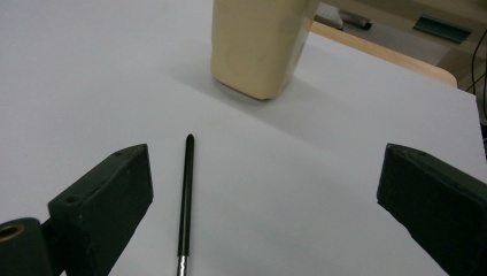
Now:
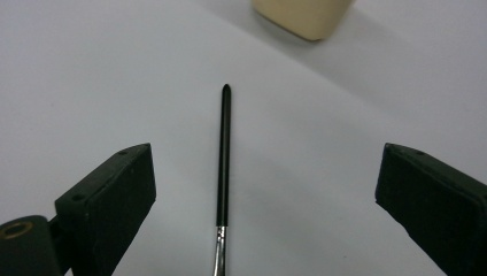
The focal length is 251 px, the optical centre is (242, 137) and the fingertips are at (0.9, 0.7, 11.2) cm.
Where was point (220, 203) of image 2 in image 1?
[182, 234]
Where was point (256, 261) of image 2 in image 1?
out of view
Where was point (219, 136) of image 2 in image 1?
[182, 178]
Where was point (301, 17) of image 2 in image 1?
[250, 81]
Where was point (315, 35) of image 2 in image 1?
[264, 94]
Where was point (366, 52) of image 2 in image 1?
[308, 108]
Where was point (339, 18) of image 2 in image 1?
[281, 82]
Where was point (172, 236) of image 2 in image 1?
[132, 271]
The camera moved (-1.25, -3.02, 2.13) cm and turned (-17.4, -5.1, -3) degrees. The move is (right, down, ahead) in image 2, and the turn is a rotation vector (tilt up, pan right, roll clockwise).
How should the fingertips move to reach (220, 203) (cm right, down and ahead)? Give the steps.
Same point in image 1: (182, 234)
Lens distortion: small
With the camera's turn undone = (182, 234) rotated by (17.4, 5.1, 3) degrees = (206, 150)
Disparity in y = 150 − 203 = -53 px
Pixels from centre = 150 − 137 = 13 px
Depth = (focal length × move down − pixels from centre × move ahead) / disparity = (251 × (-3.02) − 13 × 2.13) / (-53) = (-758.02 − 27.69) / (-53) = -785.71 / (-53) = 14.8 cm
Right of the camera = (x − centre x) × depth / focal length = (220 − 242) × 14.8 / 251 = -1.3 cm
Down from the camera = (y − centre y) × depth / focal length = (203 − 137) × 14.8 / 251 = 3.9 cm
From the fingertips = (right, down, depth) − fingertips = (-1.3, 3.9, 14.8) − (0.9, 0.7, 11.2) = (-2.2, 3.2, 3.6) cm
Between the fingers? no
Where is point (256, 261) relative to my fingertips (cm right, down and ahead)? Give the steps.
Same point in image 1: out of view, so can't triangulate
Estimated depth ≈ 14.6 cm
Right of the camera = (x − centre x) × depth / focal length = (256 − 242) × 14.6 / 251 = 0.8 cm
Down from the camera = (y − centre y) × depth / focal length = (261 − 137) × 14.6 / 251 = 7.2 cm
From the fingertips = (right, down, depth) − fingertips = (0.8, 7.2, 14.6) − (0.9, 0.7, 11.2) = (-0.1, 6.5, 3.4) cm
Between the fingers? no
